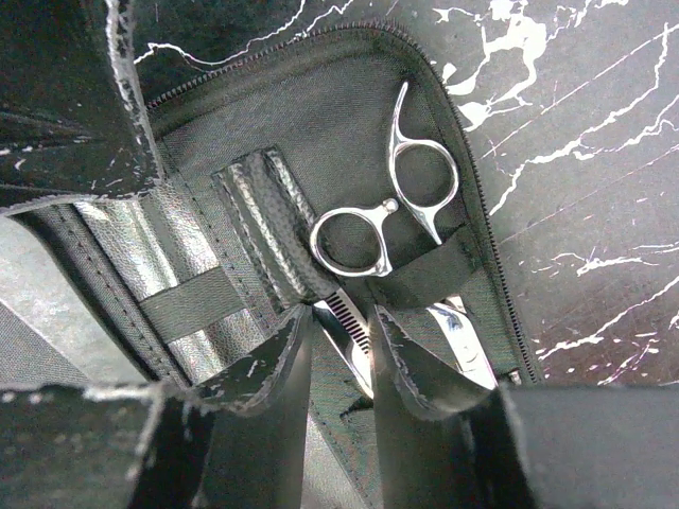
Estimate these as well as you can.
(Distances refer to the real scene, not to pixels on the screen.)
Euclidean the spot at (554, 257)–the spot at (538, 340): 0.037 meters
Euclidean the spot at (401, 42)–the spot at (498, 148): 0.053 meters
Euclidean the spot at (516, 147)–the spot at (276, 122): 0.087 meters
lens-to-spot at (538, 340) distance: 0.174 meters
